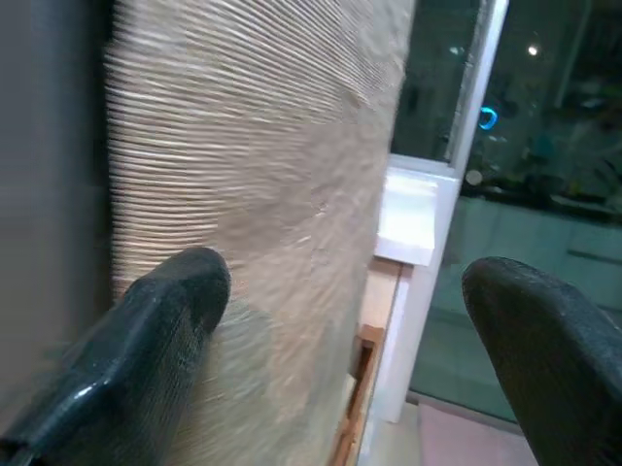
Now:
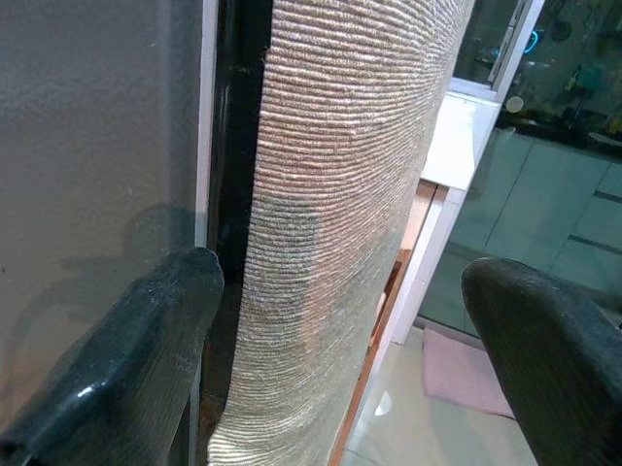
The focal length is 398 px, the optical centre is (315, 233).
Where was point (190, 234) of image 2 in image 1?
hidden
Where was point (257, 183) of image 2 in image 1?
moved
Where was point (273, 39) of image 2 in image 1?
moved
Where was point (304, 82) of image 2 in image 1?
moved
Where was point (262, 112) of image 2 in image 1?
moved
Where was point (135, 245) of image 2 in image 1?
hidden
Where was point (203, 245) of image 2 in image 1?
hidden
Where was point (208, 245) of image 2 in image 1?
hidden
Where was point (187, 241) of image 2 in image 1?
hidden
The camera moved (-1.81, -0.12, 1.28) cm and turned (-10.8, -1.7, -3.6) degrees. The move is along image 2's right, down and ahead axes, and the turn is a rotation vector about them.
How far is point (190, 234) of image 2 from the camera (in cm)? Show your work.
Same point in image 1: hidden, so can't triangulate
Depth ~ 11.4 cm
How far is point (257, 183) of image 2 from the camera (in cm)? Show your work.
Same point in image 1: it moved, so can't triangulate
Depth ~ 9.9 cm
